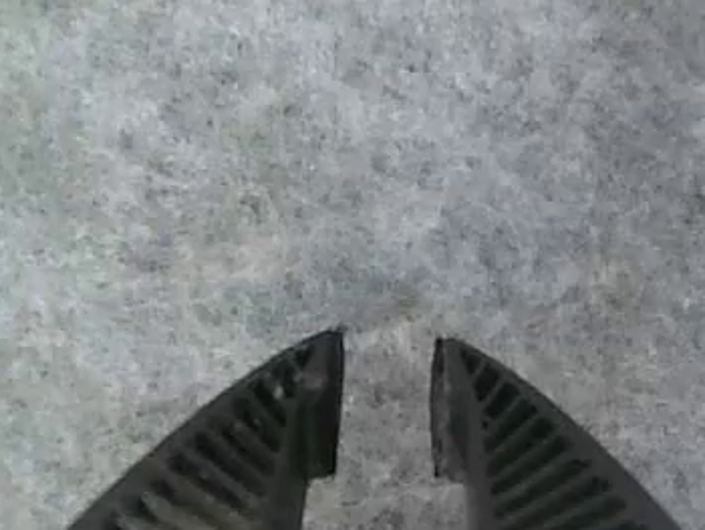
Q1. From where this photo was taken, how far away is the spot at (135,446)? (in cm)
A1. The spot at (135,446) sits about 13.9 centimetres away.

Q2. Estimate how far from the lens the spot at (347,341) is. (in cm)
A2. Roughly 14.2 centimetres.

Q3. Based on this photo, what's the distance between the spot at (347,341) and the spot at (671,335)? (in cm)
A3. Roughly 5.4 centimetres.

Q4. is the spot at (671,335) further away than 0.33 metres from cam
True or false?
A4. false

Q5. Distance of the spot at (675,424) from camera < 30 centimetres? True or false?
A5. true

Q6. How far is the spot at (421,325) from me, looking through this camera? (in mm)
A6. Its depth is about 143 millimetres.

